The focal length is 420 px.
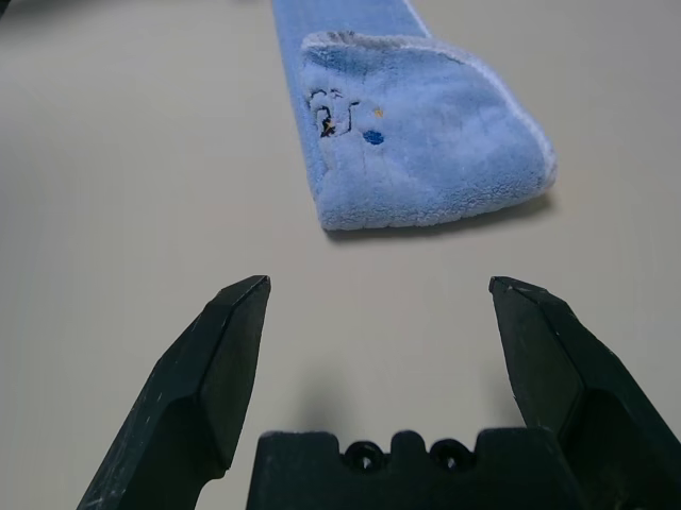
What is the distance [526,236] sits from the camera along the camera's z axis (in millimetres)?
207

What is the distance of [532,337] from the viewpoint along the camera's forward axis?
0.10 meters

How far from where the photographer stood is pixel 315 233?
0.681 ft

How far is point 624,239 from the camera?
0.21 metres

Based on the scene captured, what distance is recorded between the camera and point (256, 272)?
193 mm

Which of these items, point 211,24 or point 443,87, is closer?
point 443,87

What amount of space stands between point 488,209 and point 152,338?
0.17m

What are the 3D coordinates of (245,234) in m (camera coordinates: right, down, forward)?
(-0.044, -0.011, 0.207)

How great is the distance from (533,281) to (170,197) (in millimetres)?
185

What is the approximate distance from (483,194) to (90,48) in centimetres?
31.0

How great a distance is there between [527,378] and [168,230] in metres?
0.17

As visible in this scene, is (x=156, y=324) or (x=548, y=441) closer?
(x=548, y=441)

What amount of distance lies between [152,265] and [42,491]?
0.308ft

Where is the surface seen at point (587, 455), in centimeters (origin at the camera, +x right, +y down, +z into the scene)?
(4.8, 3.7, 7.8)

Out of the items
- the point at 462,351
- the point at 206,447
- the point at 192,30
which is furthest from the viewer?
the point at 192,30

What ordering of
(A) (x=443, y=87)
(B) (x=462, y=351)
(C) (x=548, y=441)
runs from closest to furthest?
(C) (x=548, y=441) < (B) (x=462, y=351) < (A) (x=443, y=87)

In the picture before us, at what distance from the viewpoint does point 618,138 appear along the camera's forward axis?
0.26 m

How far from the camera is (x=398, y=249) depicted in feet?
0.66

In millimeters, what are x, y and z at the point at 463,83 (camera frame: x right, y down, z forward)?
(74, -99, 238)

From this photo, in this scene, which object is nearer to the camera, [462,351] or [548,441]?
[548,441]

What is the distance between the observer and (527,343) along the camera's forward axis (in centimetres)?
9.8

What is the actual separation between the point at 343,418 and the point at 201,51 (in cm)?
28.7

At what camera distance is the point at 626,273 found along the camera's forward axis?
194 mm
